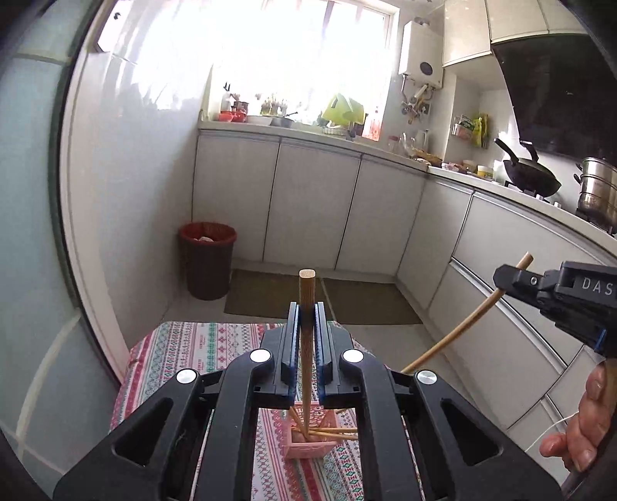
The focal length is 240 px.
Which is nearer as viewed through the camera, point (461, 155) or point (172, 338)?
point (172, 338)

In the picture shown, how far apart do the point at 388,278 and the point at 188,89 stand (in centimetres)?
144.0

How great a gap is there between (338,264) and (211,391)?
127.9cm

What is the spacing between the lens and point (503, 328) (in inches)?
23.21

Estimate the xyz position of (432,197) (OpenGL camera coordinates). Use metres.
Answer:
(0.645, 0.285, -1.097)

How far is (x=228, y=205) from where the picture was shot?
1101 mm

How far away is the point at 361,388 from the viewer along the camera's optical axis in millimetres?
65

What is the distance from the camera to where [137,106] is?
39.1 centimetres

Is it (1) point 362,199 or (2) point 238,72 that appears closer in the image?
(1) point 362,199

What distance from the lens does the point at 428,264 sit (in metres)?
1.095

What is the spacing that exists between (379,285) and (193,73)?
147.0cm

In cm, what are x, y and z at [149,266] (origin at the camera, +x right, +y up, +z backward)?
(-53.9, -5.0, -67.3)

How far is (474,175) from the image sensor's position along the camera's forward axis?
115.3 cm

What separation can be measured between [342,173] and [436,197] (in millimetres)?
501

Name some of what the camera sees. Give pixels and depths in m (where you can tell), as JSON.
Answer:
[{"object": "dark red waste bin", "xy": [207, 260], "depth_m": 0.915}, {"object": "pink perforated holder", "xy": [308, 449], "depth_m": 0.251}, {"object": "patterned tablecloth", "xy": [181, 347], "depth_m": 0.447}, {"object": "black wok", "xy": [530, 177]}, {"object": "wooden chopstick", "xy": [306, 347]}]

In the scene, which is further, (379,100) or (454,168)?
(379,100)

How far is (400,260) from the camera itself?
1359 millimetres

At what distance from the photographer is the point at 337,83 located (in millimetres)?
1407
